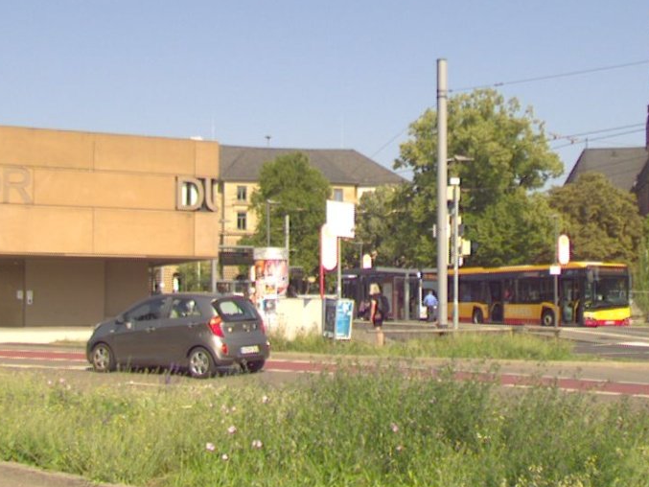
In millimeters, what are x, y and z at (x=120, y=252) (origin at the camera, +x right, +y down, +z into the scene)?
(-8043, 358, 37528)

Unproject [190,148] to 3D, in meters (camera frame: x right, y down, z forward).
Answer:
(-5.47, -3.74, 38.91)

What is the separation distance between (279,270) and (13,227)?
39.3 ft

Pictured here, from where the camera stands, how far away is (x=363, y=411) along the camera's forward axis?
7688 millimetres

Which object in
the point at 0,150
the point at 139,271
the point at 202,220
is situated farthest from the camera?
the point at 139,271

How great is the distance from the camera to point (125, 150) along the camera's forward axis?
3786 cm

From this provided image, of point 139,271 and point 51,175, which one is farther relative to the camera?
point 139,271

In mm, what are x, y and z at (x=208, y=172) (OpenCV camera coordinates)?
(-4773, -2800, 39117)

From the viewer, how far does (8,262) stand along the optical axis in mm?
37472

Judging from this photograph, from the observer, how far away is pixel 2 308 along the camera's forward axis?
39207 millimetres

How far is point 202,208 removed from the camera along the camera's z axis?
39142mm

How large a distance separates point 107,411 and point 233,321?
7.01m

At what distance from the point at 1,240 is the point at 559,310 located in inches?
923

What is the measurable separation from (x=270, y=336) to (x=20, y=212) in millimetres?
22060

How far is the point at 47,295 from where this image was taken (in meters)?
39.8

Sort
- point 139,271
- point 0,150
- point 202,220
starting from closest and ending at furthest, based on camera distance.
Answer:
point 0,150 < point 202,220 < point 139,271

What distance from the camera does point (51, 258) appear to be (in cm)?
3659

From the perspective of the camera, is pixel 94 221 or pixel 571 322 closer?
pixel 94 221

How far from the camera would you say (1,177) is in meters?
36.0

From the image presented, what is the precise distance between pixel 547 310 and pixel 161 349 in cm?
2888

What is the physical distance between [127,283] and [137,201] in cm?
505

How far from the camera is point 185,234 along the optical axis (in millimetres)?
38563
